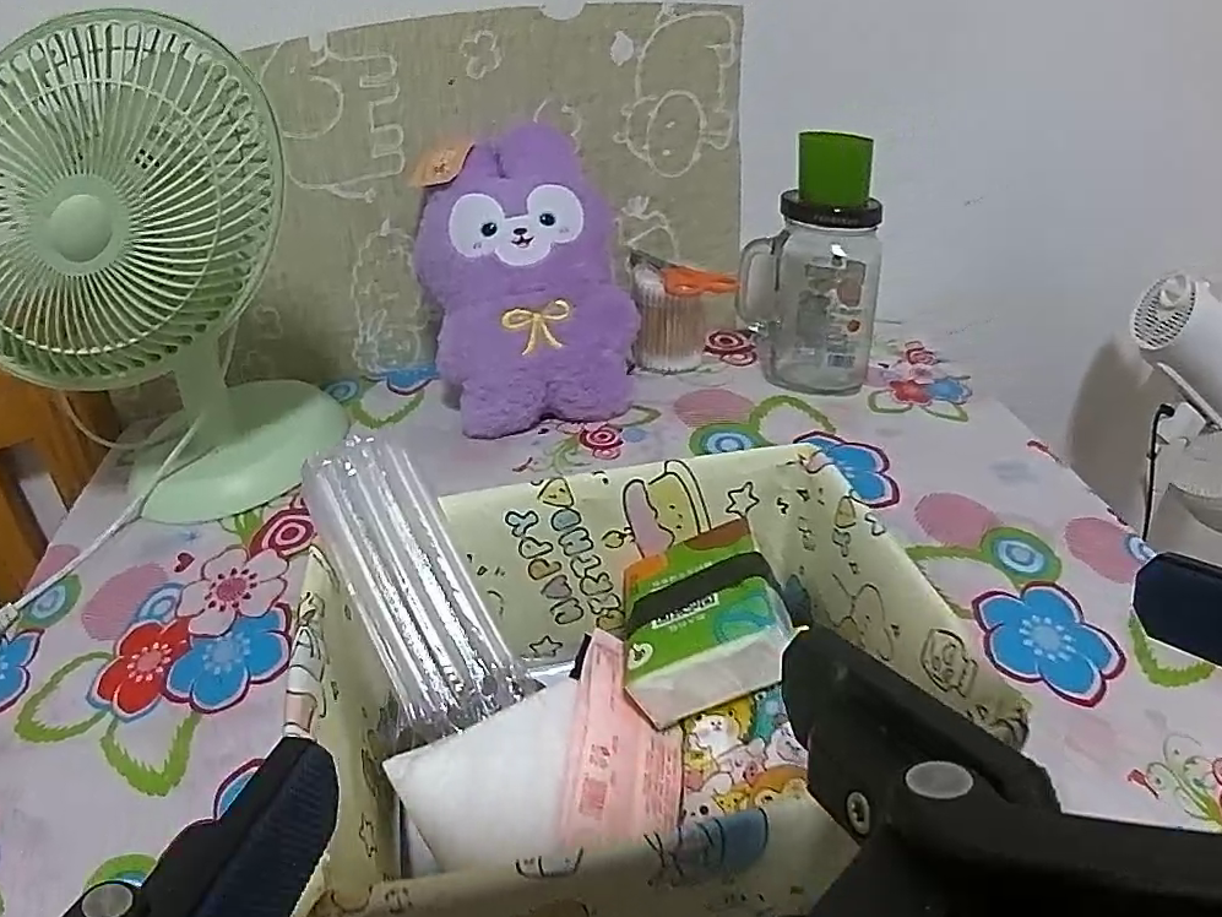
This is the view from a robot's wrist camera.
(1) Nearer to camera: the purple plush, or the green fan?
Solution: The green fan
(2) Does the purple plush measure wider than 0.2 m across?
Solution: No
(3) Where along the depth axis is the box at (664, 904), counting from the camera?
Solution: Around 0.169 m
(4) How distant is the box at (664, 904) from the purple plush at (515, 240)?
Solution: Around 0.416 m
